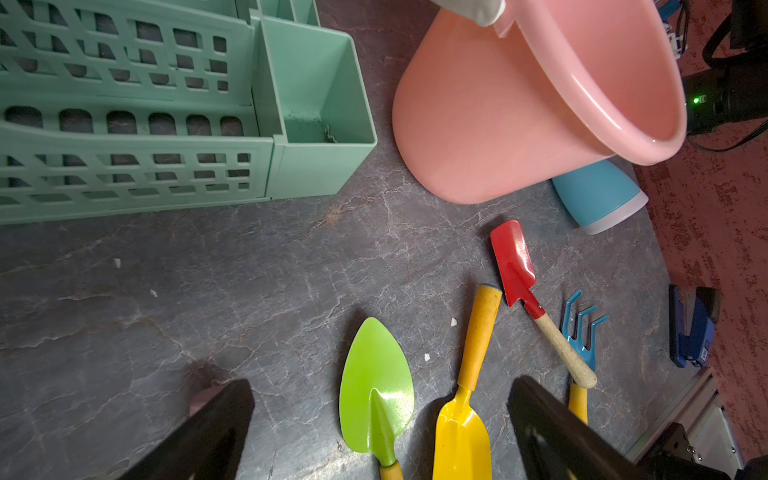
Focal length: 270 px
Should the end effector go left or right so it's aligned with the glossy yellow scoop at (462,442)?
Right!

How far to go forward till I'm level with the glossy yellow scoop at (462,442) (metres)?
0.088 metres ahead.

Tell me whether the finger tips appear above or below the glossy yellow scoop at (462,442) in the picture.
The finger tips appear above the glossy yellow scoop at (462,442) in the picture.

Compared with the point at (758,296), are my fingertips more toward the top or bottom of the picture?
The fingertips are nearer the bottom of the picture than the point at (758,296).

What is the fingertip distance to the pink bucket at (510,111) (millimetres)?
180 millimetres.

